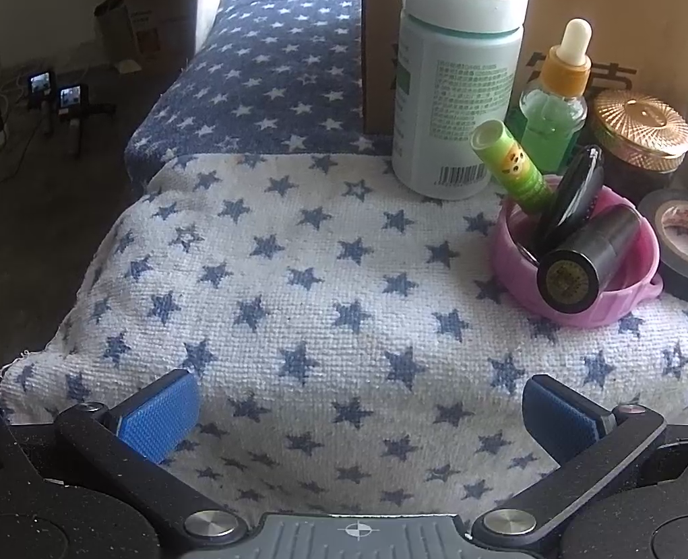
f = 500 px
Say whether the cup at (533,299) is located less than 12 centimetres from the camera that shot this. No
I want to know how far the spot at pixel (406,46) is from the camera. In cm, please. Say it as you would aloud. Seventeen centimetres
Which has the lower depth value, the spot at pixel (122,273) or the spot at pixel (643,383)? The spot at pixel (643,383)
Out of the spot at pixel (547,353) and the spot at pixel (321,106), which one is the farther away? The spot at pixel (321,106)
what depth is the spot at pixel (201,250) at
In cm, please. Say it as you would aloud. Nineteen centimetres
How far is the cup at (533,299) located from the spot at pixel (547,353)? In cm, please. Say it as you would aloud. Two centimetres
